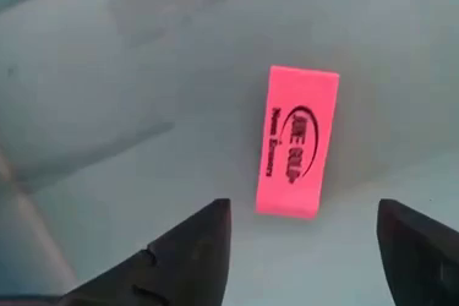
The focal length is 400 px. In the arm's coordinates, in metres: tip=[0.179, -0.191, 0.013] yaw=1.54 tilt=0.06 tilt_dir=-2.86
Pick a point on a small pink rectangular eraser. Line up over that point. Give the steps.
Small pink rectangular eraser: at (298, 141)
Going straight down, the gripper lands at: (308, 195)
Error right in the picture ≈ -0.004 m
Error up in the picture ≈ 0.018 m
Picture right, in the arm's axes = (cos(yaw), sin(yaw)) = (cos(1.54), sin(1.54)) = (0.031, 1.000)
Picture up, in the arm's axes = (-sin(yaw), cos(yaw)) = (-1.000, 0.031)
Move = error right × picture right + error up × picture up = -0.004 × (0.031, 1.000) + 0.018 × (-1.000, 0.031) = (-0.018, -0.003) m
Goal = tip + move = (0.179, -0.191) + (-0.018, -0.003) = (0.161, -0.194) m
Distance to move = √((-0.018)² + (-0.003)²) = 0.018 m
Already lined up (within 0.02 m)? 0.018 < 0.02, so yes
